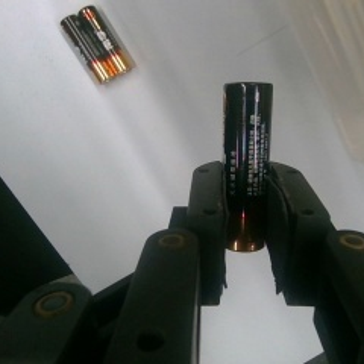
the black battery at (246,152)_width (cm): 1.3
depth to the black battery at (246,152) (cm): 9.9
